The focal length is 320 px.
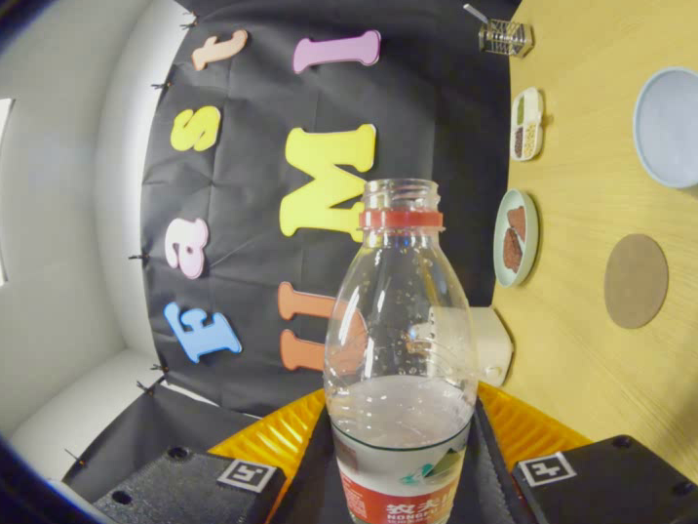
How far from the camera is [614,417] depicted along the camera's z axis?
0.547ft

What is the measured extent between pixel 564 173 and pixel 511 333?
13.50 inches

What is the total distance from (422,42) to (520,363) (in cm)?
95.3

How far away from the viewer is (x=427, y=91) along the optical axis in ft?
2.338

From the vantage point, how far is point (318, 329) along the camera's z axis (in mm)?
931

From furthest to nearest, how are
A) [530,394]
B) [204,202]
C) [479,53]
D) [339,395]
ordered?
[204,202]
[479,53]
[530,394]
[339,395]

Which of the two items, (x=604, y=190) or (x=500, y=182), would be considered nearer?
(x=604, y=190)

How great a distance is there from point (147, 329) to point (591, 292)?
166.2cm

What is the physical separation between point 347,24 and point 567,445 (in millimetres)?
1150

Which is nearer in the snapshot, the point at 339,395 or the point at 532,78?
the point at 339,395

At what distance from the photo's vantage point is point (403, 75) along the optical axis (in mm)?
725

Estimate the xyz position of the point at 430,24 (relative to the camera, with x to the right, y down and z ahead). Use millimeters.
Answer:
(201, -807, 664)

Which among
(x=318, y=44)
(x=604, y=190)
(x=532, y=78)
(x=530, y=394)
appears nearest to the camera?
(x=604, y=190)

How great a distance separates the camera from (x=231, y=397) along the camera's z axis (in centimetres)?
108.1

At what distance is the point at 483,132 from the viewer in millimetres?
684

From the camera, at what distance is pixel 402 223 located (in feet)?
0.322

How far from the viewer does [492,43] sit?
1.441ft

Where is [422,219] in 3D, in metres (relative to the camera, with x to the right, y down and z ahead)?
(0.023, -0.016, 0.098)

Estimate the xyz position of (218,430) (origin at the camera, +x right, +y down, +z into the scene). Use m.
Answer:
(-0.499, 0.687, 0.934)

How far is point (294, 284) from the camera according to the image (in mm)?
936

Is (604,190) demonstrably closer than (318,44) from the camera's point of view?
Yes

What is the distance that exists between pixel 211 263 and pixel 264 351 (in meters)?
0.387

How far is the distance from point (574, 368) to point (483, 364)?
0.237 metres
